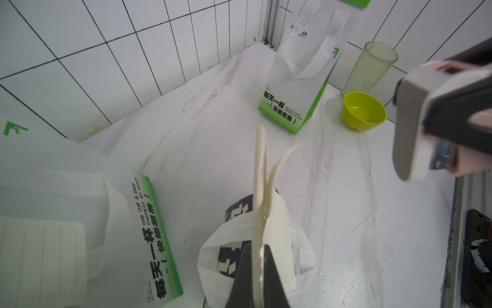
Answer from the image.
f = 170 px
- the bowl span across: 11.7 cm.
- more remote of the white handle at (310, 71) and the bowl: The bowl.
- straight-line distance the white handle at (310, 71) to the bowl at (362, 110): 25.2 cm.
